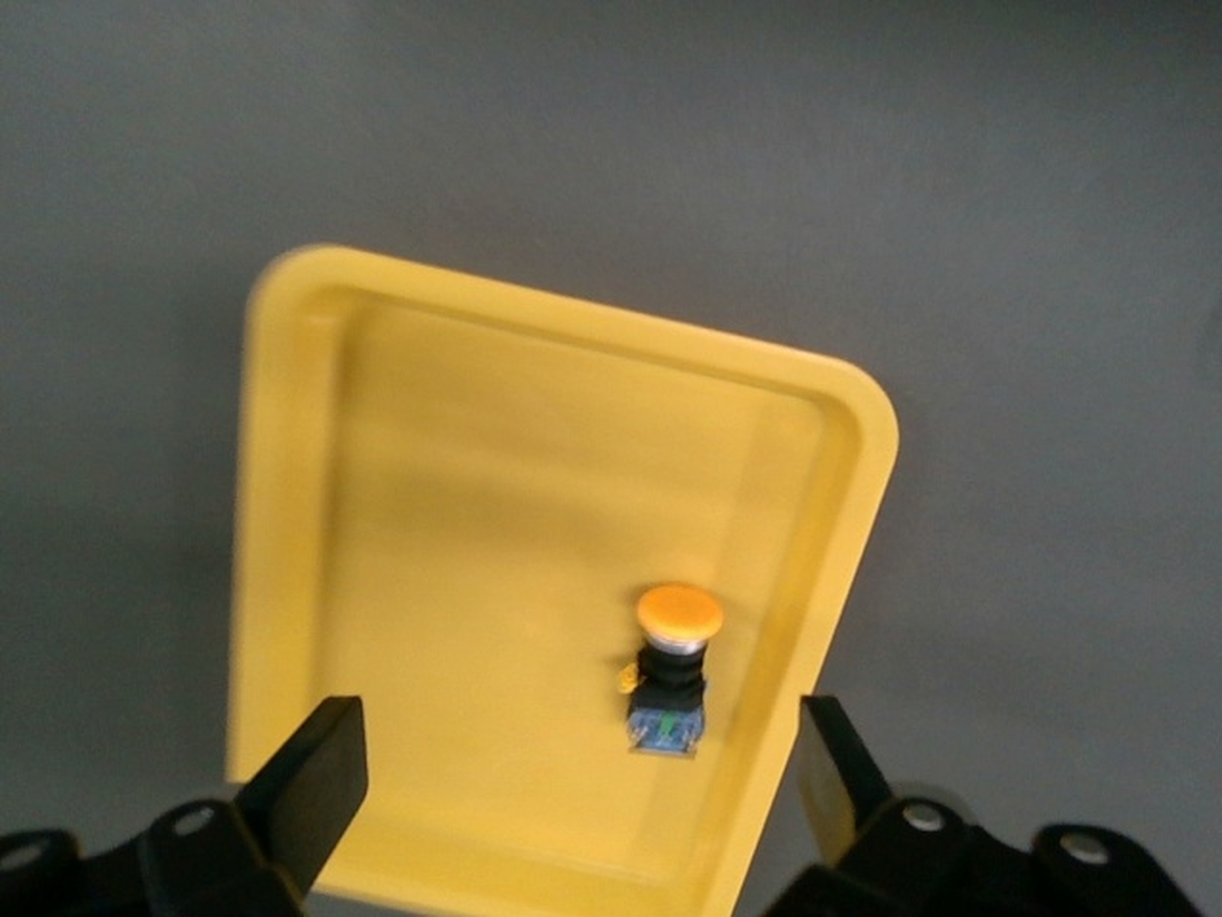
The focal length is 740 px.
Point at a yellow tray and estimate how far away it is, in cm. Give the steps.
Position in the image: (482, 459)
Opposite edges: (239, 548), (815, 676)
Apparent size = √((815 − 239)² + (676 − 548)²) = 590 px
Physical size ≈ 26.6 cm
Depth = focal length × physical size ÷ apparent size = 740 × 26.6 ÷ 590 = 33.4 cm
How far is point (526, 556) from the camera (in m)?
0.351
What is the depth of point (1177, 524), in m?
0.327
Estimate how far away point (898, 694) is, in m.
0.363
